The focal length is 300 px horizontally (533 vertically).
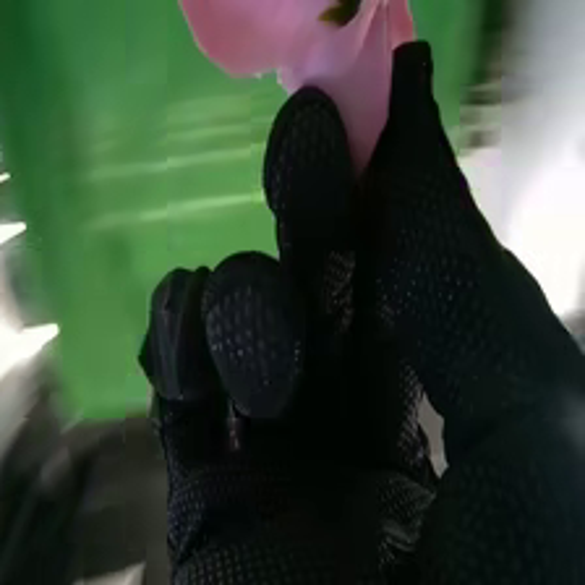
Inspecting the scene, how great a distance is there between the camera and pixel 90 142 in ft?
3.598

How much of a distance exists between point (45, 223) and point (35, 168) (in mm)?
121

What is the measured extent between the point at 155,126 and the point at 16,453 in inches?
89.75

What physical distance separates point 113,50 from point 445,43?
1.267 meters

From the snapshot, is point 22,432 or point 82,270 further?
point 22,432

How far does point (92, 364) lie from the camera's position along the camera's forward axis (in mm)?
1292

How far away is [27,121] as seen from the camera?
41.08 inches

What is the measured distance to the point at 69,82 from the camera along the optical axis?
1.043 metres

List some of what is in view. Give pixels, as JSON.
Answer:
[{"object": "pink flower", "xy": [249, 30]}]

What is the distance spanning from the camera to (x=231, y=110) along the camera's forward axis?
1173 mm

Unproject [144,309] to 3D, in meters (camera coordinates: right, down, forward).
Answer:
(-0.653, 0.047, 1.276)

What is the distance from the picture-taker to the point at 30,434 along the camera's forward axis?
7.719 ft

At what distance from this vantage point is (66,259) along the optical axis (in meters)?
1.181

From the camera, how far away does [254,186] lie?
1.258m

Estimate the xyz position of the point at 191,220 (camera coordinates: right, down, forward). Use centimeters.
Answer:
(-43.4, -16.4, 123.8)

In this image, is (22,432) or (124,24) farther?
(22,432)

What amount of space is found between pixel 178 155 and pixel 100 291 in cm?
47.1
